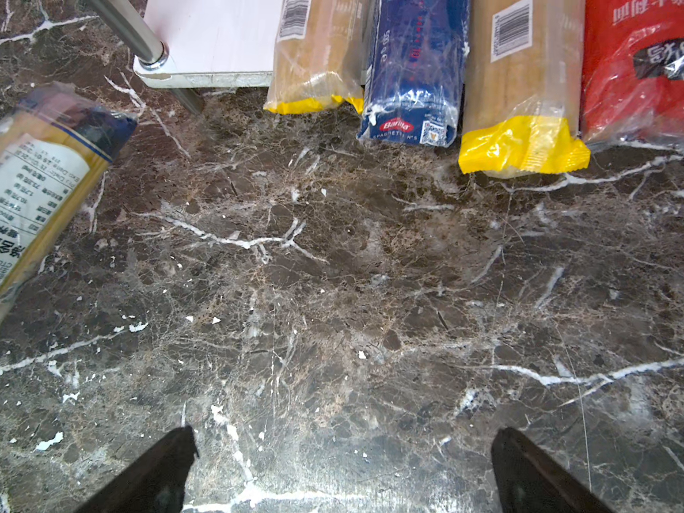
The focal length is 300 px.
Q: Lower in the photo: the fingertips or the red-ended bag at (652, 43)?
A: the fingertips
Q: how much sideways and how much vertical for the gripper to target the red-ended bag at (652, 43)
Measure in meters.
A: right 0.200; up 0.126
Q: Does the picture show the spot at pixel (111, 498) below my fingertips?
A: yes
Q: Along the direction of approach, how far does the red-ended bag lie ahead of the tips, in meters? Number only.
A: 0.166
